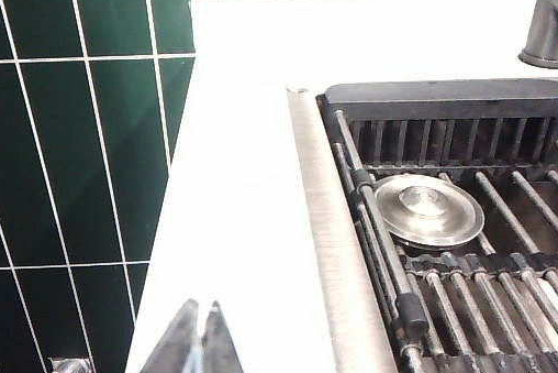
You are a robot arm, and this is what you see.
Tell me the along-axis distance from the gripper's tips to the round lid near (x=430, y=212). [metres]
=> 0.227 metres from the fingertips.
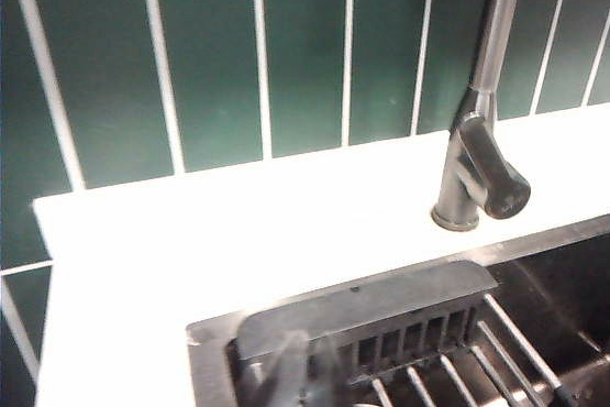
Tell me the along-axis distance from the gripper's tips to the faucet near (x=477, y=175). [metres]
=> 0.287 metres from the fingertips.
